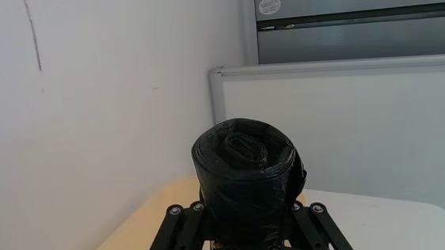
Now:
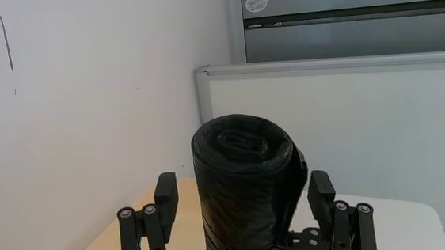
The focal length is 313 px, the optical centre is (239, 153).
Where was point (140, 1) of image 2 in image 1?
[158, 5]
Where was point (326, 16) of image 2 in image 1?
[338, 18]
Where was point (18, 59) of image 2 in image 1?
[46, 60]
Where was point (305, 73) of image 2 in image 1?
[316, 75]
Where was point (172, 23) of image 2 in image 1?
[187, 25]
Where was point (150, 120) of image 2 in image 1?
[166, 119]
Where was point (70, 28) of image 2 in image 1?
[92, 30]
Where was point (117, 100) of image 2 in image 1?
[135, 100]
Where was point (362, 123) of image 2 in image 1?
[373, 124]
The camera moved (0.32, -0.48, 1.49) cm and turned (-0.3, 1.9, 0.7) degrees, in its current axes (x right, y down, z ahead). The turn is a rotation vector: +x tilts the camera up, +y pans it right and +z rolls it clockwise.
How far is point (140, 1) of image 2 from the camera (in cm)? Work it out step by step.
In image 1: (158, 5)
Lens distortion: small
Without the rotation = (158, 5) rotated by (0.3, -1.9, -0.7) degrees = (145, 3)
Shift in x = 145 − 140 = 5 px, too small to triangulate
Depth by eye ≈ 52.4 cm
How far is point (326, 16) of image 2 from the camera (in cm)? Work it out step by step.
In image 1: (338, 18)
Lens distortion: small
Without the rotation = (338, 18) rotated by (0.3, -1.9, -0.7) degrees = (325, 16)
Shift in x = 325 − 326 = -1 px, too small to triangulate
Depth by eye ≈ 96.6 cm
